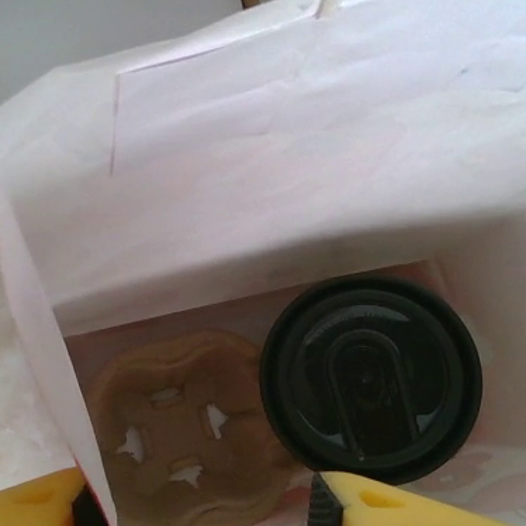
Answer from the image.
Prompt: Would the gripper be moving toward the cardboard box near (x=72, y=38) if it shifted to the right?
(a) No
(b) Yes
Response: (a) No

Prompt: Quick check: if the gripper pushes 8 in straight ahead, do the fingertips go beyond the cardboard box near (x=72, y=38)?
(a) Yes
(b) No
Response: (b) No

